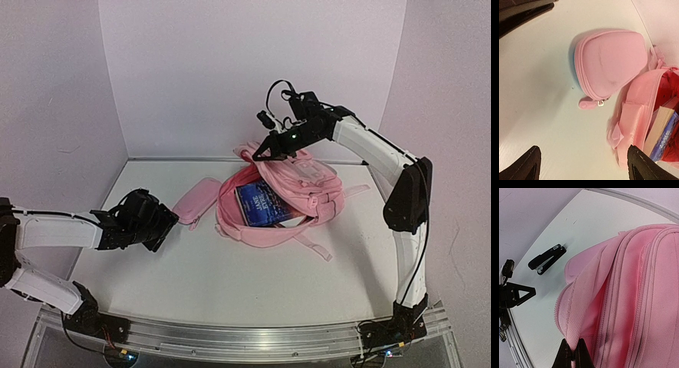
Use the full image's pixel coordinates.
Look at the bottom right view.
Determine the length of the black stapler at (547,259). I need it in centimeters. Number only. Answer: 14.0
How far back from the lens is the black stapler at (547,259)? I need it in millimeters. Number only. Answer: 482
